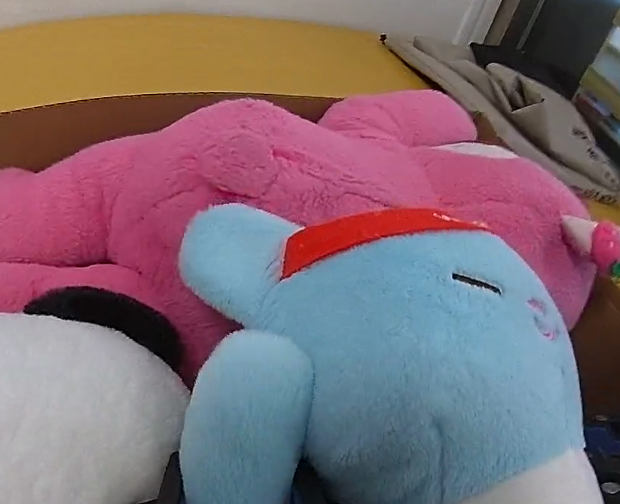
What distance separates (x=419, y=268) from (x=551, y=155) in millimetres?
563

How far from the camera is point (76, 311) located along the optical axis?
146mm

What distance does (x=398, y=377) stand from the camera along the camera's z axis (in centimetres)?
9.4

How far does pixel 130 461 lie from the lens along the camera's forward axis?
3.55 inches

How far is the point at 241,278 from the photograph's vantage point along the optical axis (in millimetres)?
121

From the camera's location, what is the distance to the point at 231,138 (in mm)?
169

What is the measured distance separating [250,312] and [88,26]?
1.985 ft

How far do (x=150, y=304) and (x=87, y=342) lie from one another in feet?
0.20

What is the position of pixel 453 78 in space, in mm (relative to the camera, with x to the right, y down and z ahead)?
(212, -257, 620)

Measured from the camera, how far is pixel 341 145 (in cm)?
20.6

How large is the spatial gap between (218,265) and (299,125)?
3.81 inches

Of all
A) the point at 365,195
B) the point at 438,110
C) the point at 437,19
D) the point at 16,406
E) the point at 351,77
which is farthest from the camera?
the point at 437,19

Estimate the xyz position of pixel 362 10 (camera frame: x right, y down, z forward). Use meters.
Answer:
(0.107, -0.435, 0.745)

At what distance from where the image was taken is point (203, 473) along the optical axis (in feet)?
0.28

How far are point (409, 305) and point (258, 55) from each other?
53.5cm

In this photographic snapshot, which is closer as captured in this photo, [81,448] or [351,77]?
[81,448]

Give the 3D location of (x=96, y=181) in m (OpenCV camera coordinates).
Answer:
(-0.097, -0.036, 0.197)

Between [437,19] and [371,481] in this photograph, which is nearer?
[371,481]

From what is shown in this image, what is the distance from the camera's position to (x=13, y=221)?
0.18 metres

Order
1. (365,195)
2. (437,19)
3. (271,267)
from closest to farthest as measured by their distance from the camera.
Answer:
1. (271,267)
2. (365,195)
3. (437,19)

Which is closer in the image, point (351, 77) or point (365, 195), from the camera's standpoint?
point (365, 195)

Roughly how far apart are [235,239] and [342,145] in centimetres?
10.0

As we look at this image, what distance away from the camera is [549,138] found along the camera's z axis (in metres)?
0.55
